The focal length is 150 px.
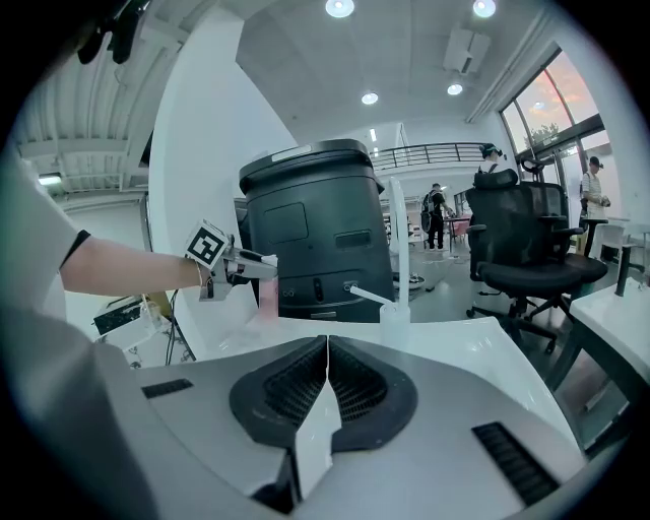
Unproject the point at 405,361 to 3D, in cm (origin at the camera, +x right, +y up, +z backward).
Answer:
(4.0, -5.2, -6.5)

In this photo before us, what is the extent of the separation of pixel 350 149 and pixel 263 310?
20.37 inches

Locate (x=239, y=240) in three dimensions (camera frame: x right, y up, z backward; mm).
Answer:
(-318, 72, -501)

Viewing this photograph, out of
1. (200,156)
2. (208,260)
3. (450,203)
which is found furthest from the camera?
(450,203)

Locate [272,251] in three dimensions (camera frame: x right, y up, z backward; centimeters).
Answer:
(-20.2, 3.3, -54.1)

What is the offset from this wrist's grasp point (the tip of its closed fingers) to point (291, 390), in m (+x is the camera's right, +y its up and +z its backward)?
(-0.012, -0.016, 0.041)

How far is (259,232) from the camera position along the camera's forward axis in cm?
54.2

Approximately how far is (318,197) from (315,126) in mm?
5532

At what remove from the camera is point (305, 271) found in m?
0.536

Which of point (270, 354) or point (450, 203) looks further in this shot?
point (450, 203)

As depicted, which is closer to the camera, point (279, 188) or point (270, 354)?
point (270, 354)

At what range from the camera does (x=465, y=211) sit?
3441mm

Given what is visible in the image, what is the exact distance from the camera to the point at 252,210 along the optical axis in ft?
1.771

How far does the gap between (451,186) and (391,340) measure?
240.60 inches

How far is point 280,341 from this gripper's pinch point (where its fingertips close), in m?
0.320

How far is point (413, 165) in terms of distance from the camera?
426.9 centimetres

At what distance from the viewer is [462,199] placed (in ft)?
11.541

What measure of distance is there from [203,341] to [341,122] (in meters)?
6.240

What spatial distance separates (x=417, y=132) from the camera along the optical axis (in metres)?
3.910

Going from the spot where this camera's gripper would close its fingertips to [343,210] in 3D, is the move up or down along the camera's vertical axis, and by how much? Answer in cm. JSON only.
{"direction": "up", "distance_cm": 21.7}

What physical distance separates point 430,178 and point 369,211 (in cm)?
555.5

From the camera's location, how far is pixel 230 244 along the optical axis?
0.954 ft

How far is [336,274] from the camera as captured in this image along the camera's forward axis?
52.5 cm

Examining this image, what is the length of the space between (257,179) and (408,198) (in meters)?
5.516

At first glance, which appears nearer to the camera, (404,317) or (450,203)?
(404,317)

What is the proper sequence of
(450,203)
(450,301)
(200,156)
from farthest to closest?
(450,203) → (450,301) → (200,156)

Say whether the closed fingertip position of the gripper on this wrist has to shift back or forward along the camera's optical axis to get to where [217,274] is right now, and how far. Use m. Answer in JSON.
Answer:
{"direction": "forward", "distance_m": 0.144}
